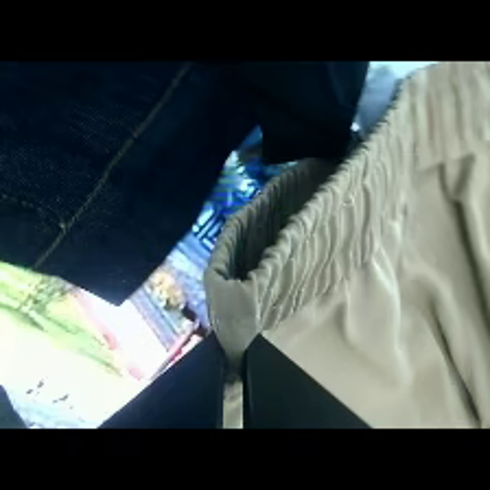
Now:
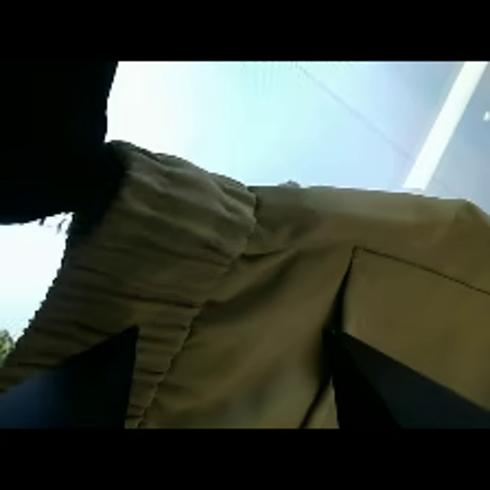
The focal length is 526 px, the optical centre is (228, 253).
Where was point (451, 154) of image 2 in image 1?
out of view
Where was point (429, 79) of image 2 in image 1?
out of view
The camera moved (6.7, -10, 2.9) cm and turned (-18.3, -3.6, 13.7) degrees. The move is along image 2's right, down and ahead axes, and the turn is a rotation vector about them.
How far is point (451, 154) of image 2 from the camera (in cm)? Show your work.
Match in image 1: out of view, so can't triangulate
Depth ~ 29.4 cm
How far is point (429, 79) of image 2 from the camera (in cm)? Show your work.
Match in image 1: out of view, so can't triangulate
Depth ~ 27.3 cm
